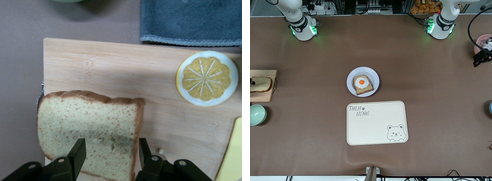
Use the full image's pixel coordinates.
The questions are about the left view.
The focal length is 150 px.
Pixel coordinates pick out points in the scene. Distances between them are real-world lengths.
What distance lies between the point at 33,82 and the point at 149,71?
177 mm

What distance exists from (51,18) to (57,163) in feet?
0.601

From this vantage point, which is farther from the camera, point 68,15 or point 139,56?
point 68,15

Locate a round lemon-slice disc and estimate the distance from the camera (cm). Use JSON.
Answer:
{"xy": [207, 78], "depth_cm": 15.1}

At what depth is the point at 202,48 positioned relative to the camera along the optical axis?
16.1cm

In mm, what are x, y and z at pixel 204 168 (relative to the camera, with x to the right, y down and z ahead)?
(99, 93, 173)

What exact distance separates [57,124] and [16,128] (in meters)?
0.113

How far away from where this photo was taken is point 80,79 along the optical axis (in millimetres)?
194

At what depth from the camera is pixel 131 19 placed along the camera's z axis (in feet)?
0.569

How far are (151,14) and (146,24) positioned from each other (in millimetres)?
12

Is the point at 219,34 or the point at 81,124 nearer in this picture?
the point at 219,34

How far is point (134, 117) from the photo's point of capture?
16.6 centimetres

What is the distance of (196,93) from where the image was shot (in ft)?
0.515

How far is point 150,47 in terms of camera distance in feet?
0.535

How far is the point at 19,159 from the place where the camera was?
26.3cm

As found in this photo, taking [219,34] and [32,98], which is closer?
[219,34]

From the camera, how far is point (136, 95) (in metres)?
0.178

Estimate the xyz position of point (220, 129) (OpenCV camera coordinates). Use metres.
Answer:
(0.110, 0.043, 0.160)
